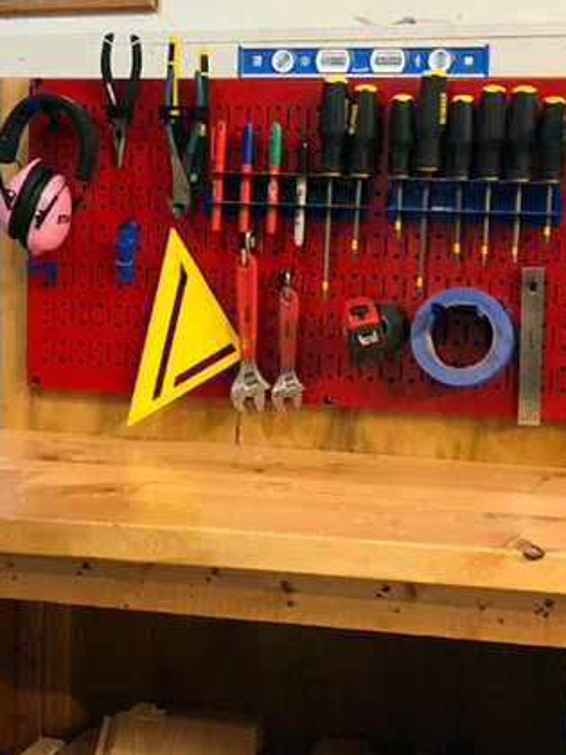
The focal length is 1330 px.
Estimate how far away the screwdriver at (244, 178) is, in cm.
174.2
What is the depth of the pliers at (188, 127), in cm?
174.3
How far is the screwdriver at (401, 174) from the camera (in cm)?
166.4
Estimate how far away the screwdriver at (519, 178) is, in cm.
162.8
